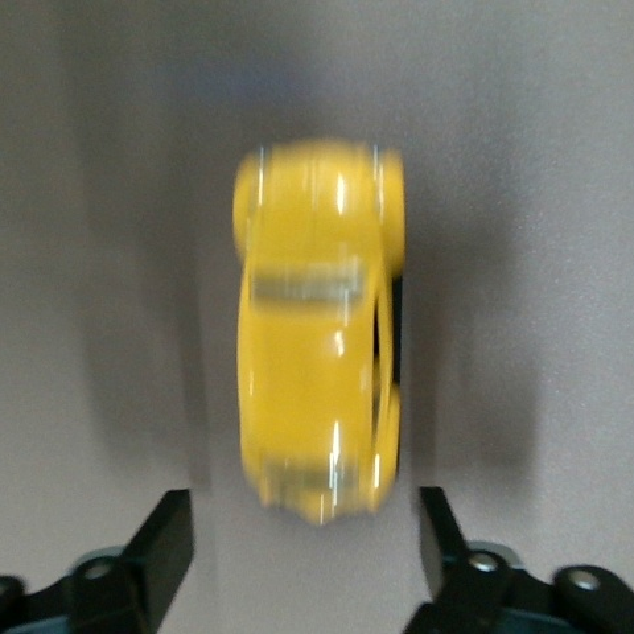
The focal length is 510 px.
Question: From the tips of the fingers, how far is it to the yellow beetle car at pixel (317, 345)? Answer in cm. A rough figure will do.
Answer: 7

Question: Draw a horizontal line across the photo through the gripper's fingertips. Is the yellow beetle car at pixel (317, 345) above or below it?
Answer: above

